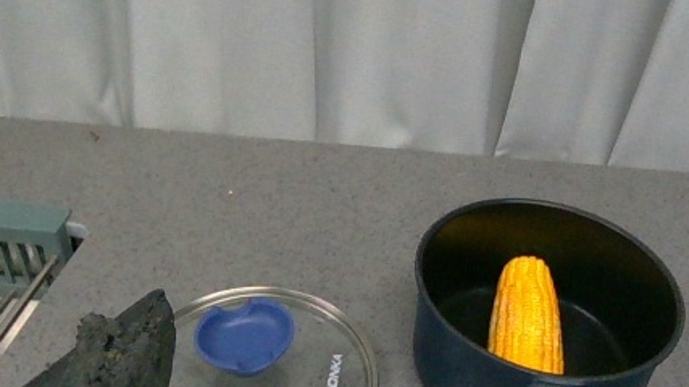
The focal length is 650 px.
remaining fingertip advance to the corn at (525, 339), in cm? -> Something like 22.1 centimeters.
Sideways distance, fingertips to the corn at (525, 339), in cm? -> Just about 8.1 centimeters right.
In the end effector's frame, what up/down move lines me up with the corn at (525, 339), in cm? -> It's 20.8 centimeters down in the gripper's frame.
